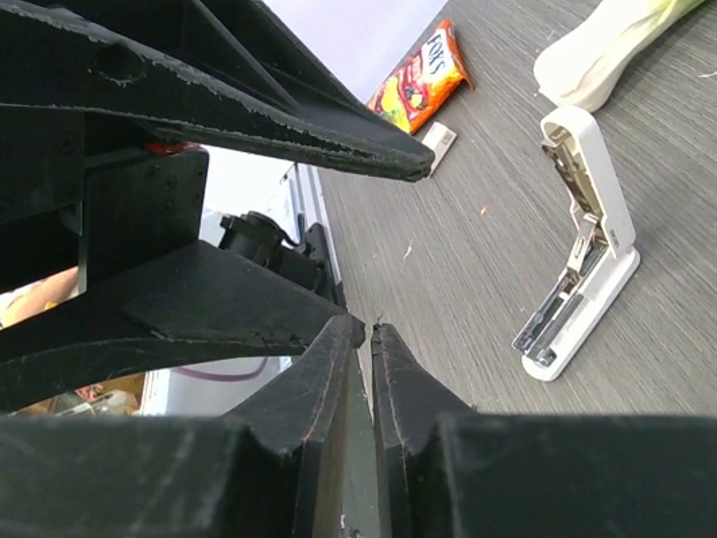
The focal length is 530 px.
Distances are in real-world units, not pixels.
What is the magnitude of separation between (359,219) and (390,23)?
32.1cm

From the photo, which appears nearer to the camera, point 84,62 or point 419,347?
point 84,62

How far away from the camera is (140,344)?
0.514 feet

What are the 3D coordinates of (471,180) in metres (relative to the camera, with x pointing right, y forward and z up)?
(0.107, 0.499, 0.084)

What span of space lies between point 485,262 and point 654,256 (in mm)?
139

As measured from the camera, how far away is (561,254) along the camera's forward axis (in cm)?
38.2

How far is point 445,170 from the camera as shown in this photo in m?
0.537

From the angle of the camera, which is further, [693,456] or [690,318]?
[690,318]

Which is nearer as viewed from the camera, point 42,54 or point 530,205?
point 42,54

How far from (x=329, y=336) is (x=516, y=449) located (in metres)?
0.094

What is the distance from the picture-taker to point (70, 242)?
171 millimetres

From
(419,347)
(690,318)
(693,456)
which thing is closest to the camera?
(693,456)

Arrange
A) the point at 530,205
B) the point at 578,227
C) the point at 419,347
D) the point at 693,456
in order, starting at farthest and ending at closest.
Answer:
the point at 419,347 > the point at 530,205 > the point at 578,227 > the point at 693,456

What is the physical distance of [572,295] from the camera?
328 millimetres

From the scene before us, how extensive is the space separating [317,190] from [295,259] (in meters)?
0.189

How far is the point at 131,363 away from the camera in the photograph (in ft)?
0.522

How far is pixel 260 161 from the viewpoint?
0.880 metres

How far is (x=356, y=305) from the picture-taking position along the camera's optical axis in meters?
0.569

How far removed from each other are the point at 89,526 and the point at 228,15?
6.23 inches

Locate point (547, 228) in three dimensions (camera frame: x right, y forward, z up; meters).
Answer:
(0.145, 0.401, 0.031)

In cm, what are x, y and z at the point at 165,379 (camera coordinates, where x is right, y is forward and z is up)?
(-35.1, 96.4, -20.1)

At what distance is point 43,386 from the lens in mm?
150

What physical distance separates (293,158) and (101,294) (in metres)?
0.082
